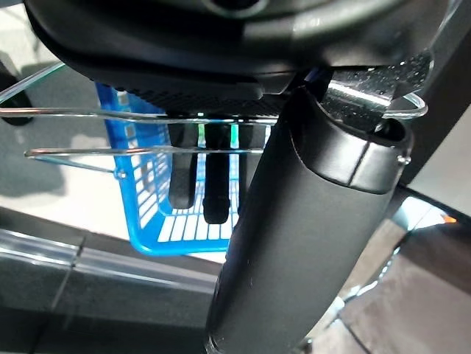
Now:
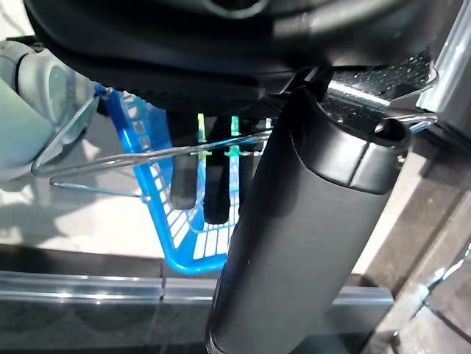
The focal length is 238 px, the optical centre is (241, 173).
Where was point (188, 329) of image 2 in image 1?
[98, 302]
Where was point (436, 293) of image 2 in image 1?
[348, 307]
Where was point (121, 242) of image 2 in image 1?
[46, 204]
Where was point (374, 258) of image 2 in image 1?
hidden
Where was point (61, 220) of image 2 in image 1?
out of view
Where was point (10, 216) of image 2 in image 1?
out of view
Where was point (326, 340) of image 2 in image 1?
hidden
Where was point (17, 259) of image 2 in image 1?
out of view
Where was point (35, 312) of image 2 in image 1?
out of view
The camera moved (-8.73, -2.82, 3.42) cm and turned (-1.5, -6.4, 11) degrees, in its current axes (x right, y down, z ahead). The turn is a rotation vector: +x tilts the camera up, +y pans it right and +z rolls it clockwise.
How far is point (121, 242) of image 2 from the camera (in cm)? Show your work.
In image 1: (46, 204)
Lens distortion: small
Corrected for the turn = (46, 204) rotated by (1.5, 6.4, -11) degrees = (95, 227)
Parallax in x = 95 - 121 = -26 px
Pixels from centre = 95 - 241 = -146 px
Depth = (focal length * move right - pixels from centre * move ahead) / parallax = (238 * (-8.73) - (-146) * 3.42) / (-26) = (-2077.74 - (-499.32)) / (-26) = -1578.42 / (-26) = 60.7 cm
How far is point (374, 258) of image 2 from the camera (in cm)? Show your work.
In image 1: hidden, so can't triangulate
Depth by eye: about 91.3 cm
